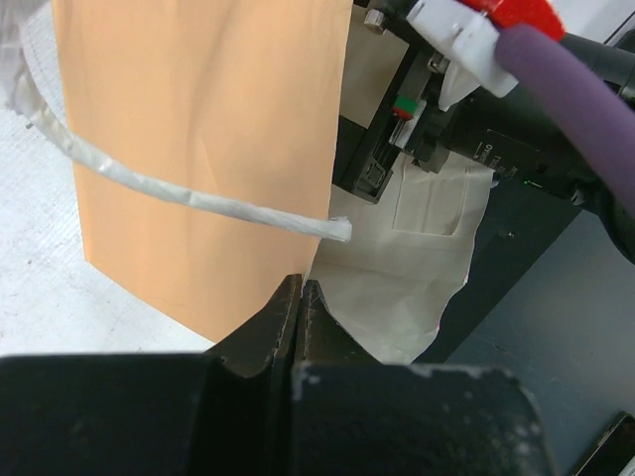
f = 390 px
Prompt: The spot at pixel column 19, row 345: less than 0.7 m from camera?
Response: Yes.

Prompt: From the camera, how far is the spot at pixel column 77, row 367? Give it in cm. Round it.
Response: 3 cm.

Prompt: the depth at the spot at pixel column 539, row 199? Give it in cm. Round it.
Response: 47 cm.

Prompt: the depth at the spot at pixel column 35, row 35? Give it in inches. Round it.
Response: 12 in.

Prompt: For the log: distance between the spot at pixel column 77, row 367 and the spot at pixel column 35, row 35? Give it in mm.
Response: 396 mm.

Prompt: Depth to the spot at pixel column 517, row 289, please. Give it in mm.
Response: 491 mm.

